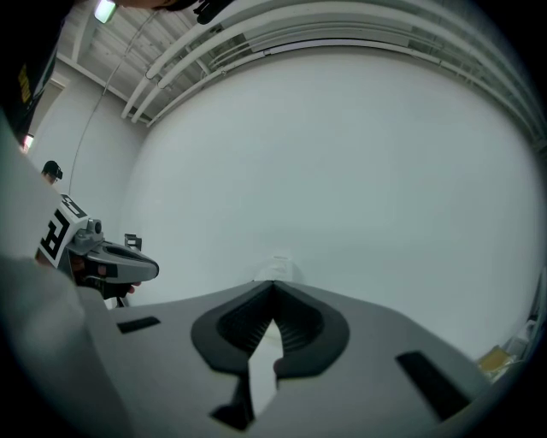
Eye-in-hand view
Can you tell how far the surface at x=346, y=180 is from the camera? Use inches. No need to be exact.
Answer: 13 inches
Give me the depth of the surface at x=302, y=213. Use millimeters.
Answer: 355 millimeters
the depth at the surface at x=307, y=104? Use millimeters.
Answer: 411 millimeters
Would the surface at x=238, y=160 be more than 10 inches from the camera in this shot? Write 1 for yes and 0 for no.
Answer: 1
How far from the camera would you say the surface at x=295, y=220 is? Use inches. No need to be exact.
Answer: 14 inches
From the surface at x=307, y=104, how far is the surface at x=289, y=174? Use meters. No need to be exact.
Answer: 0.33 meters
